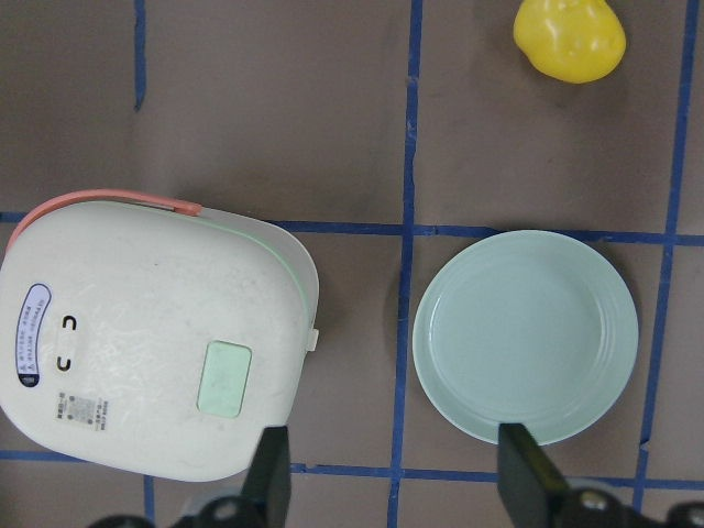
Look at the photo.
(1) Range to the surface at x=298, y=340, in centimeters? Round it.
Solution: Looks like 31 centimeters.
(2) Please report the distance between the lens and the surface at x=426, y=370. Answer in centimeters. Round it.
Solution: Roughly 47 centimeters from the viewpoint.
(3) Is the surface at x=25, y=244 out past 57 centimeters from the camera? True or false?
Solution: false
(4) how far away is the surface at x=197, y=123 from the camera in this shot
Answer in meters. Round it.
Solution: Depth: 0.46 meters.
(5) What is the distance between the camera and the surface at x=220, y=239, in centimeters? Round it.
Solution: Around 30 centimeters.
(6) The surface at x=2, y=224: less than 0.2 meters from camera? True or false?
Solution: false
